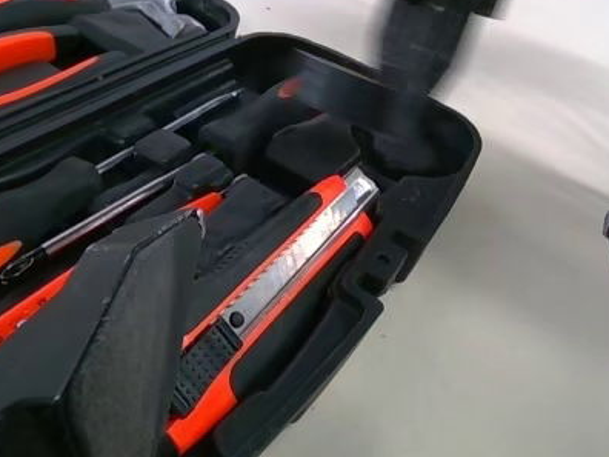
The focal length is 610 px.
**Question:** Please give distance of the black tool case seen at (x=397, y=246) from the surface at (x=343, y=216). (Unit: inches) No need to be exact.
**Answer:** Approximately 1 inch.

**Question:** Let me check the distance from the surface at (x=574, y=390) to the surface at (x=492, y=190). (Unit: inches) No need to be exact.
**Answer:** Approximately 4 inches.

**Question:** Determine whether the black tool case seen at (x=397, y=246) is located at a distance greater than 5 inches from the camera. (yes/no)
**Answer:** Yes.

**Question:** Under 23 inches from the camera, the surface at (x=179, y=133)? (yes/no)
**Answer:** Yes.

